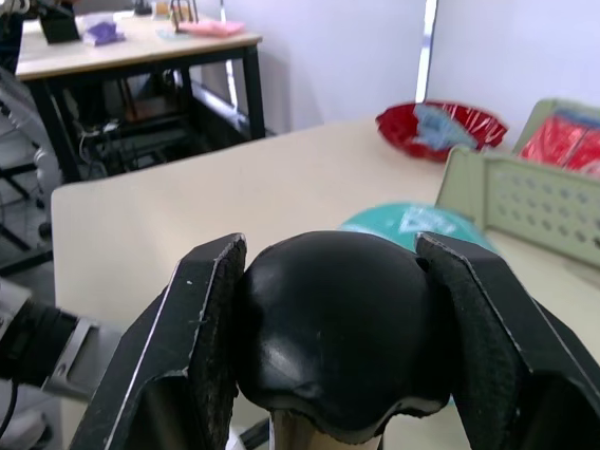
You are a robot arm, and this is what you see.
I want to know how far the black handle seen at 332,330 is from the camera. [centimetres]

About 7.0 cm from the camera.

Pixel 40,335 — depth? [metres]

Its depth is about 0.289 m.

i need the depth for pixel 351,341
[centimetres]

Maybe 6.9 cm.

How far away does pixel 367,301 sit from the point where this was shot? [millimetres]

74 mm or so.

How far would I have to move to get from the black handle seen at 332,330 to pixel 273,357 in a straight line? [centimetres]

Straight line: 1.1 cm.

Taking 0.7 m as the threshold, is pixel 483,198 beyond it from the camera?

no

